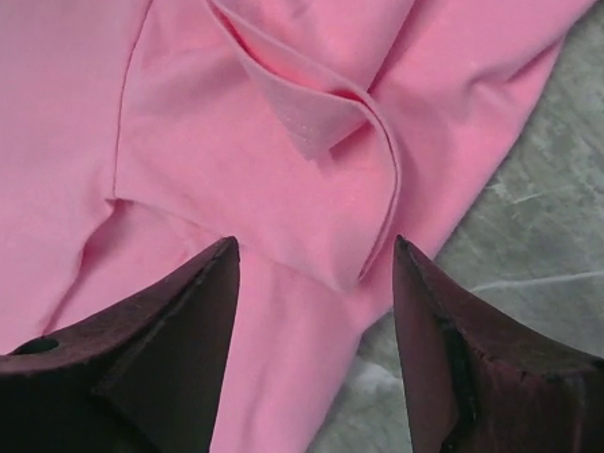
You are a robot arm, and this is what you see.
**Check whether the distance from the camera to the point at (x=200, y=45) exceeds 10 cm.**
Yes

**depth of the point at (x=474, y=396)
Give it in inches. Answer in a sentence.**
The depth of the point at (x=474, y=396) is 2.5 in.

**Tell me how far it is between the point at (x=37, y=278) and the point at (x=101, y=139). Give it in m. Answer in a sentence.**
The point at (x=37, y=278) and the point at (x=101, y=139) sit about 0.072 m from each other.

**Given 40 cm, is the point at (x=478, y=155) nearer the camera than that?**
Yes

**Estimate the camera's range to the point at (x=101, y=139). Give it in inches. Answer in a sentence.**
The distance between the lens and the point at (x=101, y=139) is 8.7 in.

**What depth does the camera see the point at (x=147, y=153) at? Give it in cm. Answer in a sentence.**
From the lens, the point at (x=147, y=153) is about 21.3 cm away.

